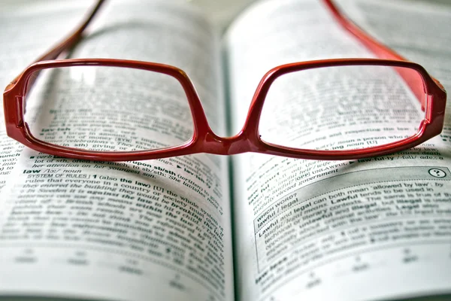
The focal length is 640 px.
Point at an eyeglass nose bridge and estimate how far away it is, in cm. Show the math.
Pixel: (228, 144)
Edge pixels: (196, 144), (259, 143)
Size in pixels = √((259 - 196)² + (144 - 143)²) = 63 px
Actual size ≈ 2.0 cm
Distance from the camera = focal length × actual size / size in pixels = 640 × 2.0 / 63 = 20.3 cm
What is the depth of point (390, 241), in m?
0.18
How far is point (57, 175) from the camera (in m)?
0.19
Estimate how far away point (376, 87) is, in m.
0.23
